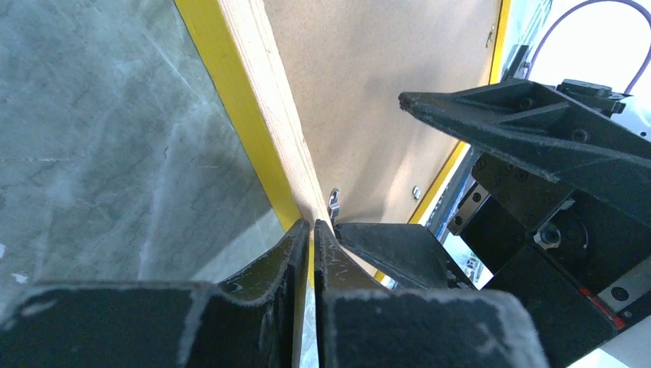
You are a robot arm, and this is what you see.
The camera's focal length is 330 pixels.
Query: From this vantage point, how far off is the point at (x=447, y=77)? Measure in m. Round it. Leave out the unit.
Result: 0.27
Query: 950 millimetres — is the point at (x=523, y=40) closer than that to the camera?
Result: Yes
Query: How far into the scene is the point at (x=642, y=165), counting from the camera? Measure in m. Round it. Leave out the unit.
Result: 0.12
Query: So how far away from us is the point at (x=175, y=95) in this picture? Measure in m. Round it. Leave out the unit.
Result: 0.10
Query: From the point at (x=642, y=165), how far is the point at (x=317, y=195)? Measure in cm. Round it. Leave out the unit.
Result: 12
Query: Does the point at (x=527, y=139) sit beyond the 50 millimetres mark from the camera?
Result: Yes
